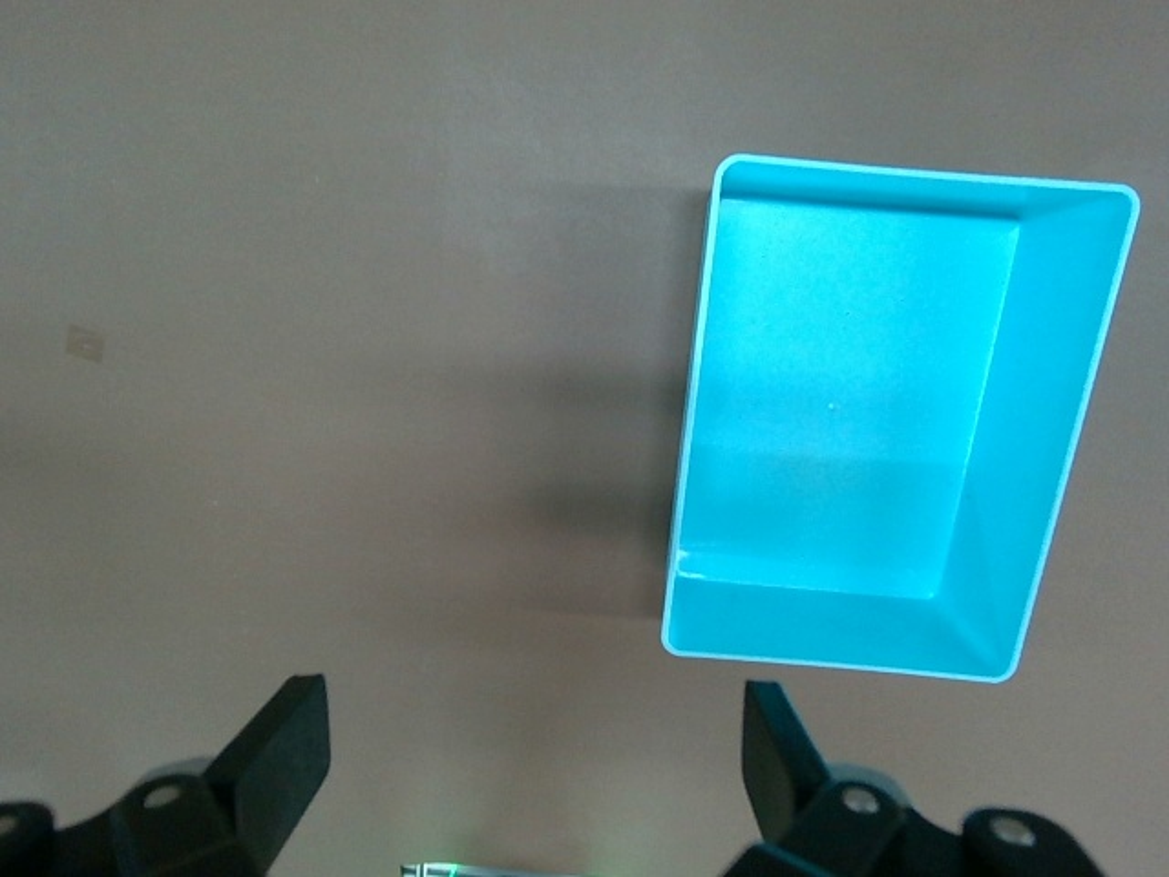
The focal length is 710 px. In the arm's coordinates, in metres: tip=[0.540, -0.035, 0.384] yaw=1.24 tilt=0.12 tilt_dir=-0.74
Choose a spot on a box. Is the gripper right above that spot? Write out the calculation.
Box: pixel (859, 441)
Going straight down, the gripper lands at: (593, 406)
Offset right in the image: about 0.201 m
Offset up in the image: about -0.027 m
Image right, in the arm's axes = (cos(yaw), sin(yaw)) = (cos(1.24), sin(1.24)) = (0.325, 0.946)
Image up, in the arm's axes = (-sin(yaw), cos(yaw)) = (-0.946, 0.325)
Move = offset right * image right + offset up * image up = 0.201 * (0.325, 0.946) + (-0.027) * (-0.946, 0.325) = (0.091, 0.181) m
Goal = tip + move = (0.540, -0.035) + (0.091, 0.181) = (0.631, 0.146) m
Length of the move = sqrt(0.091^2 + 0.181^2) = 0.203 m
Lined up (within 0.02 m)? 0.203 >= 0.02, so no
